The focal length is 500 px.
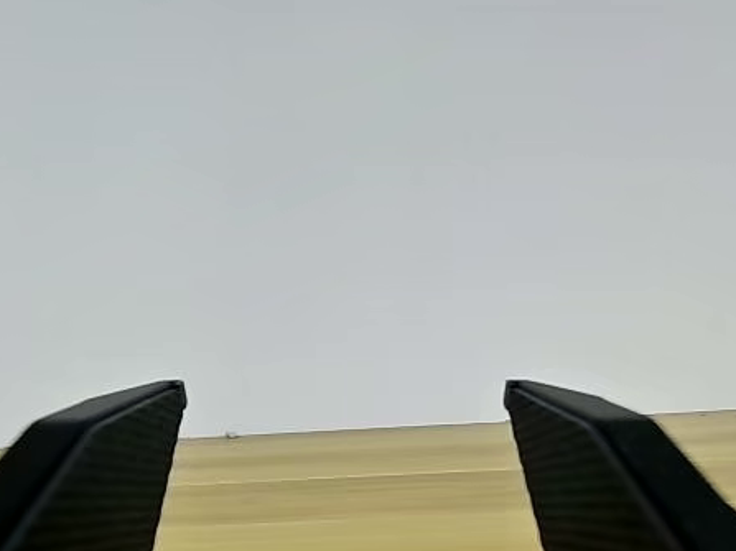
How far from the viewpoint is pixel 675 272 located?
2.200 feet

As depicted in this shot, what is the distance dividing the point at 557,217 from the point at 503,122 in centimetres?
13.9

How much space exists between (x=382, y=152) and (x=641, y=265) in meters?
0.365

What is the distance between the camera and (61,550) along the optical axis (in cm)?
5.8

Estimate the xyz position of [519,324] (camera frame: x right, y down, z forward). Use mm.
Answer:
(203, 68, 677)

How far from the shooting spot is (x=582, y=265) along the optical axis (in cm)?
67.4

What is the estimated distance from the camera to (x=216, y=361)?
2.225 ft

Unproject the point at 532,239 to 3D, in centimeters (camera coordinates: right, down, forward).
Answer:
(21.3, -4.5, 67.3)

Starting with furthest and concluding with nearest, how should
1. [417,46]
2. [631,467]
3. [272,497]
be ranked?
[417,46]
[272,497]
[631,467]

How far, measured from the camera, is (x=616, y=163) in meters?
0.671

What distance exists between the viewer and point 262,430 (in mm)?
707

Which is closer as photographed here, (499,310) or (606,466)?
(606,466)

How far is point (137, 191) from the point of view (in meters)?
0.668

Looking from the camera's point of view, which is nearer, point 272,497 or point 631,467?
point 631,467

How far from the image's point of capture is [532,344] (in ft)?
2.224

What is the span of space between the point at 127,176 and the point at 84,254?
0.120 m

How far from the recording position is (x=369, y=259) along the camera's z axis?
0.673 m

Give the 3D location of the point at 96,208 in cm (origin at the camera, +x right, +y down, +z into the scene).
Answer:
(-36.0, -8.8, 66.8)

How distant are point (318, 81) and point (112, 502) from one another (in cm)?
65.4

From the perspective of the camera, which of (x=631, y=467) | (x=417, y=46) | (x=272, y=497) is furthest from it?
(x=417, y=46)

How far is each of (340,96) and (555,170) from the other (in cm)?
28.8

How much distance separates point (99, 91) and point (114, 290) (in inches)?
9.97
